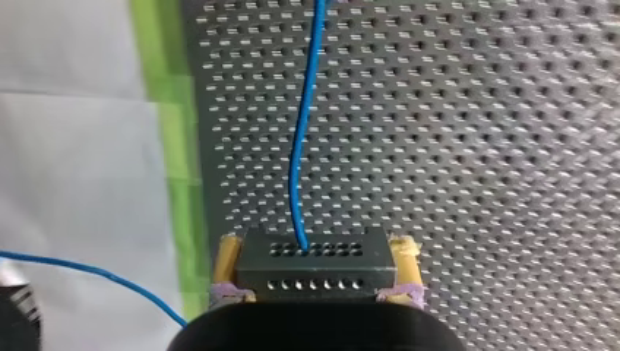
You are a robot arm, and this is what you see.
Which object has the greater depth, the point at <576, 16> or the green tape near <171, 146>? green tape near <171, 146>
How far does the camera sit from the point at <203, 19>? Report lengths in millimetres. 398
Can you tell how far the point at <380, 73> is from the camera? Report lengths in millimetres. 381
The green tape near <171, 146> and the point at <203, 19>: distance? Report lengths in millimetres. 134
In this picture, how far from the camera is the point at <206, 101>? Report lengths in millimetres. 429
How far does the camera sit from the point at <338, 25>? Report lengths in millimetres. 373
